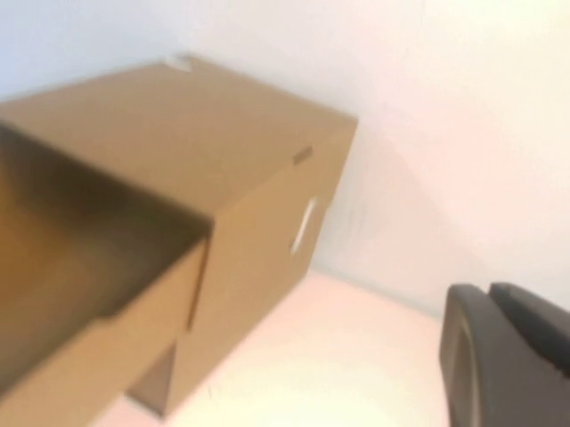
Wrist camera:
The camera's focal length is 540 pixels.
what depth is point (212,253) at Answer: 46.9 cm
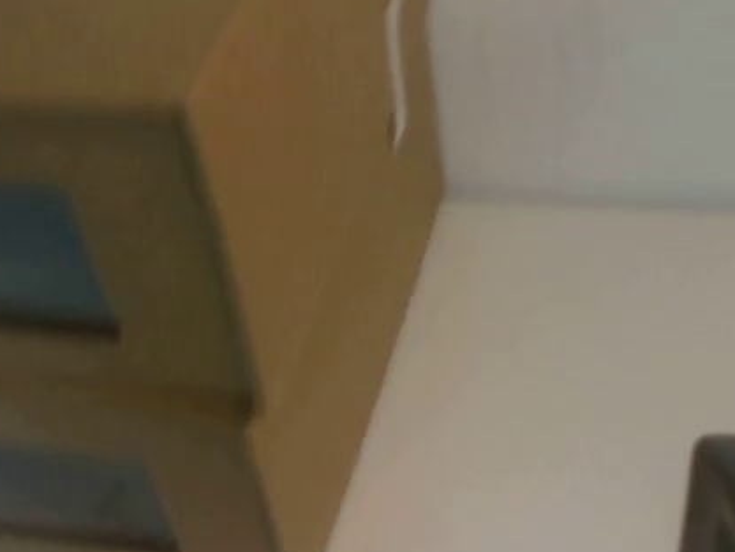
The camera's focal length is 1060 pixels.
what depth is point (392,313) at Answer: 59.9 cm
